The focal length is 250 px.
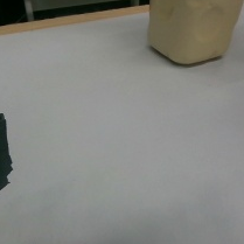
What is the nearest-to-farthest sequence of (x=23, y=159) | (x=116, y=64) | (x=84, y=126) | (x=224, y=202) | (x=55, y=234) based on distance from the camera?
(x=55, y=234) < (x=224, y=202) < (x=23, y=159) < (x=84, y=126) < (x=116, y=64)

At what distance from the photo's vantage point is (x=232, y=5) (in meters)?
0.268

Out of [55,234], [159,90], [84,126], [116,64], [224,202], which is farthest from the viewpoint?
[116,64]

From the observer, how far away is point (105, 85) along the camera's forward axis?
0.875ft

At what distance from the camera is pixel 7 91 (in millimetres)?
254

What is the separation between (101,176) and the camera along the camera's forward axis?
18.0 centimetres

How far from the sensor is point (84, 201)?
16.5cm

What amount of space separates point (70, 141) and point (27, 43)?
0.675 ft

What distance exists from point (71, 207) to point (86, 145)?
54 mm

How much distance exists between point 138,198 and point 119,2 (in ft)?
6.048

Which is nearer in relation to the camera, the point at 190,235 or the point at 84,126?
the point at 190,235

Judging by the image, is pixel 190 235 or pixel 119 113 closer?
pixel 190 235

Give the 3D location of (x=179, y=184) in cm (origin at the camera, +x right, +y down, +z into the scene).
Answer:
(3.9, 4.3, 17.8)

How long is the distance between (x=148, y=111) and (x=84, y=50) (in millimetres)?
144

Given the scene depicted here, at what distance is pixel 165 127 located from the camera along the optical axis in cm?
22.1

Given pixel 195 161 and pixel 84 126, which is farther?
pixel 84 126

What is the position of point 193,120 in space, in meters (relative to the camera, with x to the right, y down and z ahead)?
(0.063, -0.001, 0.229)

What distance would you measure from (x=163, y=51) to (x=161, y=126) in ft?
0.405

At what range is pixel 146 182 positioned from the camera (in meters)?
0.177

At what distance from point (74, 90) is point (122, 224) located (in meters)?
0.149

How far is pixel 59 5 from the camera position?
159.4cm

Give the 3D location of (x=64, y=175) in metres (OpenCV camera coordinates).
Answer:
(-0.041, 0.038, 0.179)

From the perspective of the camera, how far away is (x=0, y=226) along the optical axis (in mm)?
150
